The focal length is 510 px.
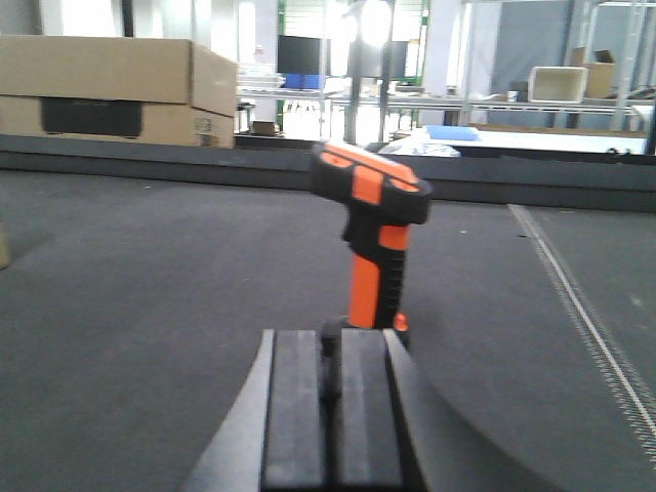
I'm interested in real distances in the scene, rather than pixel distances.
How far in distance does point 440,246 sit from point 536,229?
0.207 m

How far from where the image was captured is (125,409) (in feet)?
1.217

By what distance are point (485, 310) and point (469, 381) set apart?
150mm

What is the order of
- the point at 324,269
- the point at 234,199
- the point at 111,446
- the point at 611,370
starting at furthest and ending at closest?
the point at 234,199 > the point at 324,269 > the point at 611,370 > the point at 111,446

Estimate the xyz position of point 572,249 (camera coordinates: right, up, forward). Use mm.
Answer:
(361, -27, 752)

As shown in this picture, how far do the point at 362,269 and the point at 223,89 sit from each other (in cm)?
95.7

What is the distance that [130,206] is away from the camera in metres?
0.910

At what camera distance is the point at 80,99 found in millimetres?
1122

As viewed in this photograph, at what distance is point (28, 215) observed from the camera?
2.750 feet

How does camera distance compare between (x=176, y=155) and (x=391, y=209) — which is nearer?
(x=391, y=209)

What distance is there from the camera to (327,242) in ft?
2.459

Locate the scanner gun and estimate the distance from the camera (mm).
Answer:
[374, 236], 393 mm

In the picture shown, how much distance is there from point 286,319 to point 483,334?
19.4 cm

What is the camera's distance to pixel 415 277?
2.073ft

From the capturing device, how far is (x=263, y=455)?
0.266 feet

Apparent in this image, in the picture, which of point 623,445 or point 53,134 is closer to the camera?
point 623,445

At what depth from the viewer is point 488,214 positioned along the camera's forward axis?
930 mm

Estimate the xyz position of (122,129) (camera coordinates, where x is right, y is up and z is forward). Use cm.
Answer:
(-45.7, 22.7, 113.6)
